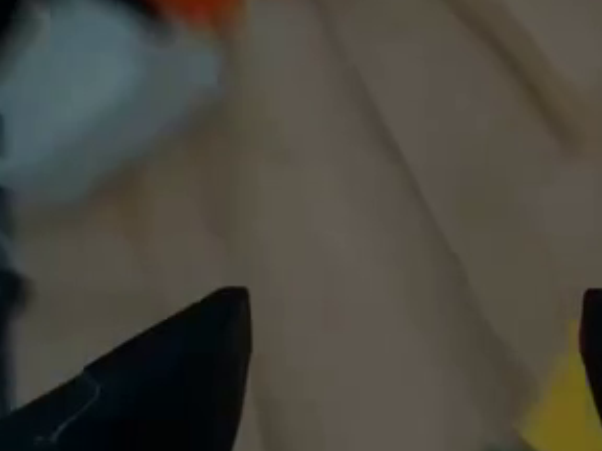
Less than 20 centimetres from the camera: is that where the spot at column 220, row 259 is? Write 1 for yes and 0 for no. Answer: 0
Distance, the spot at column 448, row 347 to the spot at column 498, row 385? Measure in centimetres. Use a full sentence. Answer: Measured point to point, the spot at column 448, row 347 and the spot at column 498, row 385 are 3 centimetres apart.
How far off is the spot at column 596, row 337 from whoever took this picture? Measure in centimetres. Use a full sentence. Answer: Looking through the camera, the spot at column 596, row 337 is about 10 centimetres away.
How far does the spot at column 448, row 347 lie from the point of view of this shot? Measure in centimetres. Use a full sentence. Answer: The spot at column 448, row 347 is at a depth of 32 centimetres.
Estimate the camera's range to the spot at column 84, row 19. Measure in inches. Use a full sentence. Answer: The estimated depth of the spot at column 84, row 19 from the camera is 23 inches.
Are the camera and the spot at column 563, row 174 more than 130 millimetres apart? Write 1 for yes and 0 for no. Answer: 1
